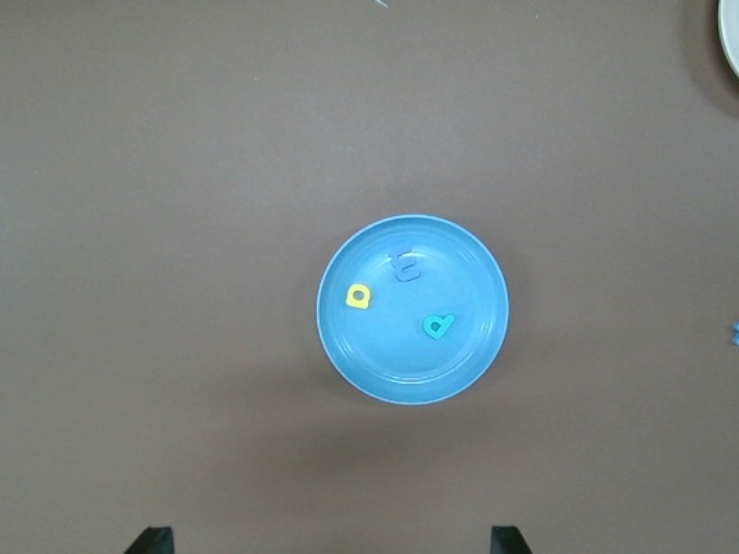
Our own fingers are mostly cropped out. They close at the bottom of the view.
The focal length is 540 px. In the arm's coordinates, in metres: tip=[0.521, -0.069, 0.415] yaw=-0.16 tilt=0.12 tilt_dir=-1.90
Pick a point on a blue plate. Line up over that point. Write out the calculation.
Blue plate: pixel (411, 312)
Where the gripper would land: (366, 313)
Error right in the picture ~ 0.048 m
Error up in the picture ~ 0.000 m
Picture right, in the arm's axes = (cos(yaw), sin(yaw)) = (cos(-0.16), sin(-0.16)) = (0.987, -0.159)
Picture up, in the arm's axes = (-sin(yaw), cos(yaw)) = (0.159, 0.987)
Move = error right * picture right + error up * picture up = 0.048 * (0.987, -0.159) + 0.000 * (0.159, 0.987) = (0.047, -0.008) m
New position = tip + move = (0.521, -0.069) + (0.047, -0.008) = (0.568, -0.077) m
Length of the move = sqrt(0.047**2 + (-0.008)**2) = 0.048 m
Already lined up (within 0.02 m)? 0.048 >= 0.02, so no
